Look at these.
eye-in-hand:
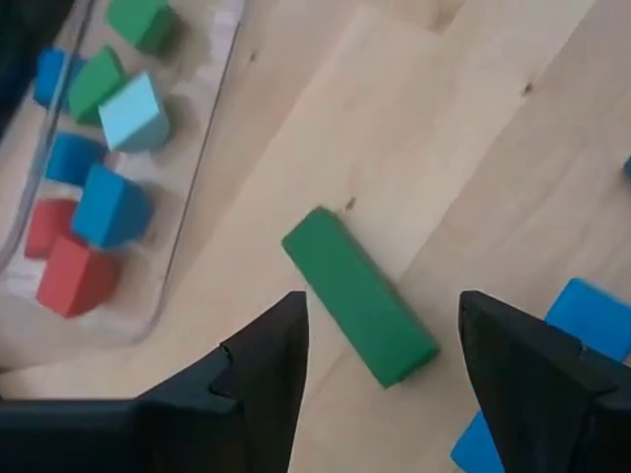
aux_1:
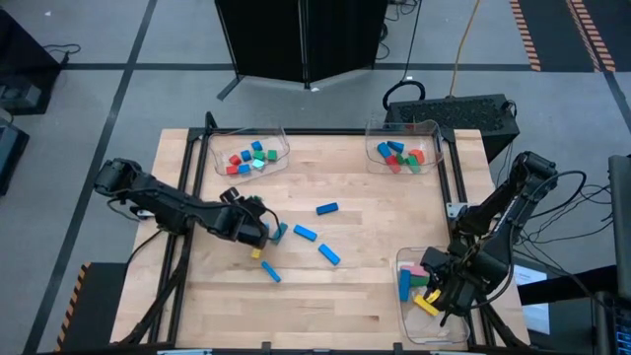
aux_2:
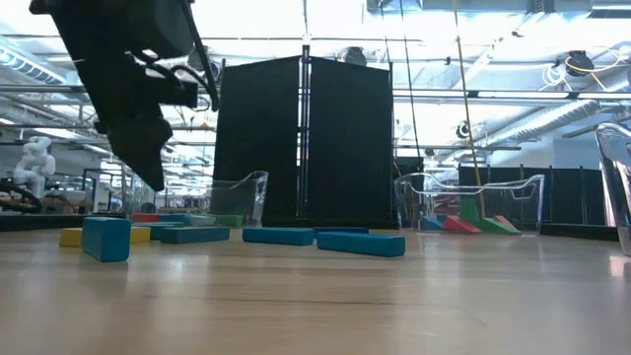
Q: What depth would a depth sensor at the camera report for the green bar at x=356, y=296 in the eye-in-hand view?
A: Roughly 6.7 inches
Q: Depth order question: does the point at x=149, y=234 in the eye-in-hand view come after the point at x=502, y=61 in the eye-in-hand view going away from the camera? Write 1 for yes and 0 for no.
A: 1
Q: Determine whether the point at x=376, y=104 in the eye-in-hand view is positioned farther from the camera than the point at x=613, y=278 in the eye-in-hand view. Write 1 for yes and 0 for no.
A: 1
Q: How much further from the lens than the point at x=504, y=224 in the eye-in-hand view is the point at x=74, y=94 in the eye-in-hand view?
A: Roughly 3.6 inches
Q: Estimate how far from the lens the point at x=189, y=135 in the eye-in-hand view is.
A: Roughly 9.5 inches
